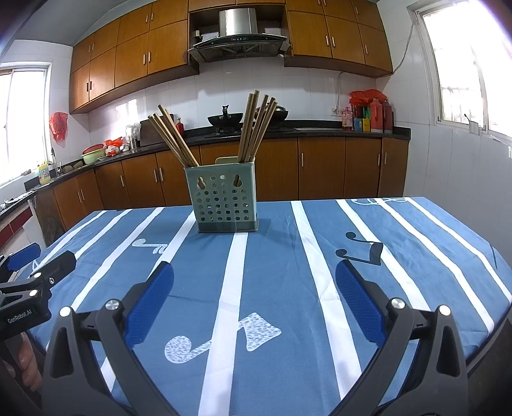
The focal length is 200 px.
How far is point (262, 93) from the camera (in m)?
1.723
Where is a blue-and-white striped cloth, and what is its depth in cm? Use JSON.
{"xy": [255, 331], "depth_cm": 19.0}
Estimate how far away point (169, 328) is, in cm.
18.9
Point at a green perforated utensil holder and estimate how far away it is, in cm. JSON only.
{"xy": [223, 188], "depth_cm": 35.7}
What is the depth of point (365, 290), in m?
0.078
